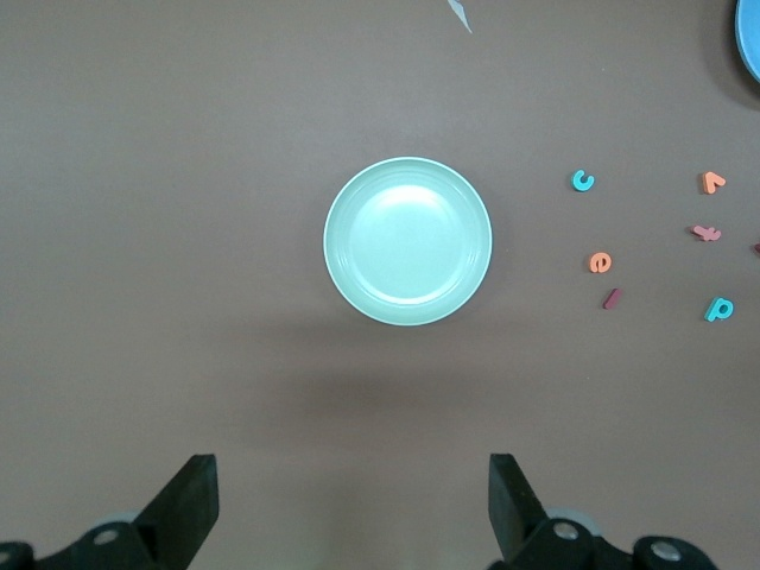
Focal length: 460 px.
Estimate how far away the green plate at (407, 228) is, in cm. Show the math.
Physical size ≈ 19.6 cm
Edge pixels: (407, 157), (407, 324)
Size in the image = 324 - 157 = 167 px
Depth = focal length * physical size / size in the image = 460 * 19.6 / 167 = 54.0 cm
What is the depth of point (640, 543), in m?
0.099
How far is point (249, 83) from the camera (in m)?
0.534
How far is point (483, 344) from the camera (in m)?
0.581
